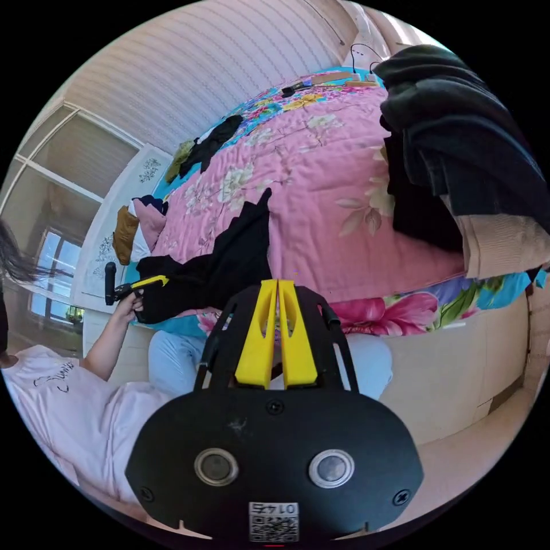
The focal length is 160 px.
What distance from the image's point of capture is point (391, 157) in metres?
0.178

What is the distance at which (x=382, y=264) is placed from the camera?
0.215 meters

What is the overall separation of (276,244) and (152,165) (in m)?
2.088

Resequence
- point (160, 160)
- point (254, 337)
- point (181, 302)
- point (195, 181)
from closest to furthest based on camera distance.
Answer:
point (254, 337) → point (181, 302) → point (195, 181) → point (160, 160)

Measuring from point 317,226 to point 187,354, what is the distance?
648 millimetres

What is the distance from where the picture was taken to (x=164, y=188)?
3.725ft

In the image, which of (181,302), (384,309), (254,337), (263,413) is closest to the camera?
(263,413)

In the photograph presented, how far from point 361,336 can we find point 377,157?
370mm

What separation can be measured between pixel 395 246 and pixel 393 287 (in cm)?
6.6

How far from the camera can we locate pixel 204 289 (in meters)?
0.394

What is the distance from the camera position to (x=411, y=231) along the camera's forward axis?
18.7 centimetres

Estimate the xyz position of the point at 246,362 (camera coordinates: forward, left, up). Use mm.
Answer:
(63, 12, -35)

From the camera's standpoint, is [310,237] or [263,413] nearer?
[263,413]

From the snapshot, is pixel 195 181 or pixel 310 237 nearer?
pixel 310 237

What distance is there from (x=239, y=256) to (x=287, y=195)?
0.582 ft

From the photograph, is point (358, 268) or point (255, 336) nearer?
point (255, 336)

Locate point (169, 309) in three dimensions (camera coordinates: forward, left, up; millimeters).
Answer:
(506, 385, -104)

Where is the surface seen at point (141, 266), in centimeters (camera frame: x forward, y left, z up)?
(68.0, 71.6, 8.0)

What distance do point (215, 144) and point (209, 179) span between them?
1.375 ft

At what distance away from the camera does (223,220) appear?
44.8 centimetres

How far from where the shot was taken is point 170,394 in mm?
352

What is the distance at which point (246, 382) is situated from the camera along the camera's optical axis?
0.188 feet

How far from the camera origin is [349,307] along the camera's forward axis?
9.50 inches
